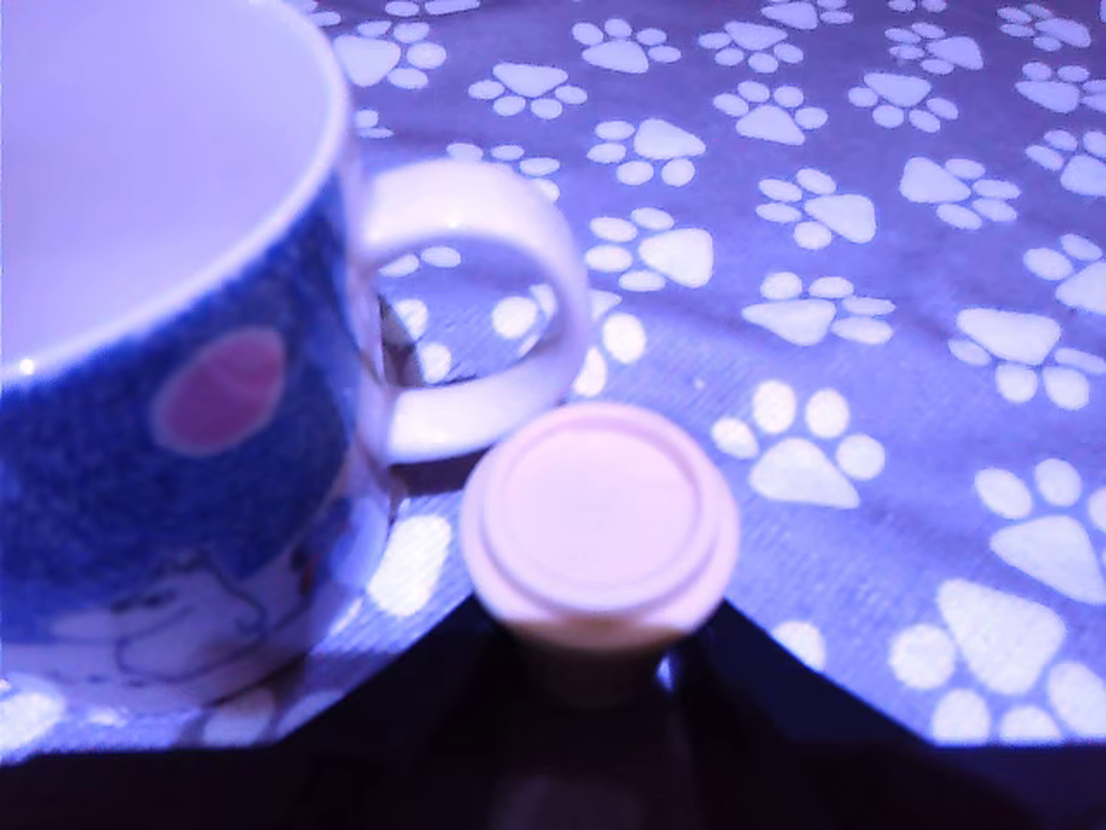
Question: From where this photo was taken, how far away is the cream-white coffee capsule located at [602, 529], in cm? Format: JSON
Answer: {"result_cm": 8.9}

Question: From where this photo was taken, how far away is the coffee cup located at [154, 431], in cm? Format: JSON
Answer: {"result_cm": 7.3}

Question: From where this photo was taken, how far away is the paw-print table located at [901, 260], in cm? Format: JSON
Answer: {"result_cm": 19.4}

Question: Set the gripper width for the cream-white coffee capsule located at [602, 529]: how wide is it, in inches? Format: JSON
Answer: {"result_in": 1.3}

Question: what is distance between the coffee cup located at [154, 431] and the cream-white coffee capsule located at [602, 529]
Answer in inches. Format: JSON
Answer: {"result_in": 1.9}

